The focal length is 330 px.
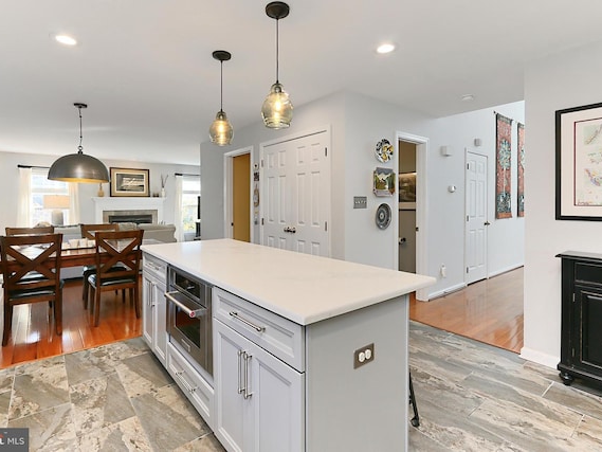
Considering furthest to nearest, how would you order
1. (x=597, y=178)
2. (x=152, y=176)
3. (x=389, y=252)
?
(x=152, y=176) > (x=389, y=252) > (x=597, y=178)

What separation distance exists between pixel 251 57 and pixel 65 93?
2.14m

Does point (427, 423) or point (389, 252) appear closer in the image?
point (427, 423)

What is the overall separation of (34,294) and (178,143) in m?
3.90

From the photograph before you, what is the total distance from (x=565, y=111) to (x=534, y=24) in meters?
0.67

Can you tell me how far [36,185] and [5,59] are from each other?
638cm

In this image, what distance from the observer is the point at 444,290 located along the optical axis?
444 cm

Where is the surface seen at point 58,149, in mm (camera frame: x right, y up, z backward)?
(-4979, 1565, -6708)

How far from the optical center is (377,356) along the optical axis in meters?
1.35

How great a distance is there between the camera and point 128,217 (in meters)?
8.72

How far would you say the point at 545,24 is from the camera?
215cm

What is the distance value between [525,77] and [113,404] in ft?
12.3

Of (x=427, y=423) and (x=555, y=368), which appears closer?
(x=427, y=423)

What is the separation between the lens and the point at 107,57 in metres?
2.55

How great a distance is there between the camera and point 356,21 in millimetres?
2100

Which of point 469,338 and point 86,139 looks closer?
point 469,338

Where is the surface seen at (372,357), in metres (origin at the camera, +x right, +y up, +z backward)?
(0.29, -0.52, -1.33)

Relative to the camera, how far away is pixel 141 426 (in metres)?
1.81

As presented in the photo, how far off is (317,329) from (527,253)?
2.34 m

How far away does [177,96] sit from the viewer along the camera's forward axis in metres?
3.51

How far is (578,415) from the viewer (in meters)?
1.94

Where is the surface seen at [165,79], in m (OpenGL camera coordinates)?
(-1.25, 1.34, -3.03)

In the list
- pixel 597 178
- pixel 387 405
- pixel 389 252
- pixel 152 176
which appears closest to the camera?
pixel 387 405
